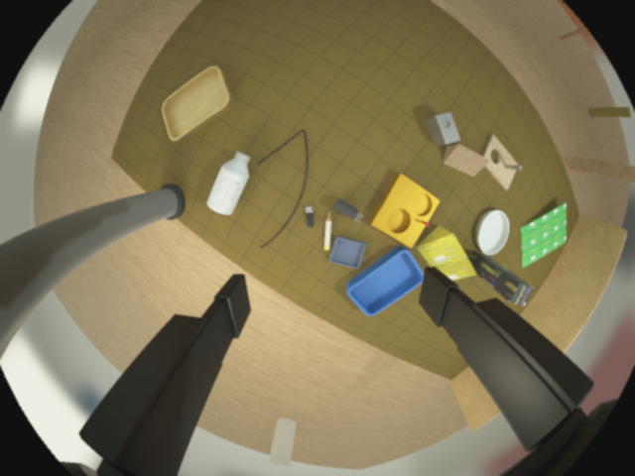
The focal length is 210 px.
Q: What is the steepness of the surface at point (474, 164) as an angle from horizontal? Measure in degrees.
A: around 52°
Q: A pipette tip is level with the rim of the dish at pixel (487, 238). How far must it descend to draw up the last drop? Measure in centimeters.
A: around 2 centimetres
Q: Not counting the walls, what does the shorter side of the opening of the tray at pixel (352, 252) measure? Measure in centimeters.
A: around 5 centimetres
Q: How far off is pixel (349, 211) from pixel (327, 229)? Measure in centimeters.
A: around 6 centimetres
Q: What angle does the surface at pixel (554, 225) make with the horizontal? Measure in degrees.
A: around 11°
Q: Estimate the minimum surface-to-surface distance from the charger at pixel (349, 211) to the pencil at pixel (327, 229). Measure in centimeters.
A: around 1 centimetre
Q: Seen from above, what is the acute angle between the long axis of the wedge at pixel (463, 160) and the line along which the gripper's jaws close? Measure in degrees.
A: around 14°
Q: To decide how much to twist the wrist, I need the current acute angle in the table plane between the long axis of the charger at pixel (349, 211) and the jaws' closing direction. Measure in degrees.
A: around 31°
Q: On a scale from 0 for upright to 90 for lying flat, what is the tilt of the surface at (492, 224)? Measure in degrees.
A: around 90°
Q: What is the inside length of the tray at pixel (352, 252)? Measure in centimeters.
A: around 6 centimetres
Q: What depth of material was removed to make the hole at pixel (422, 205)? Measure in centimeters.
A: around 1 centimetre
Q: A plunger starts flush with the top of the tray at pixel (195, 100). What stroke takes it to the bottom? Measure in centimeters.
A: around 2 centimetres
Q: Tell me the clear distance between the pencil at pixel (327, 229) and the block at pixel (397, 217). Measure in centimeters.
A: around 8 centimetres
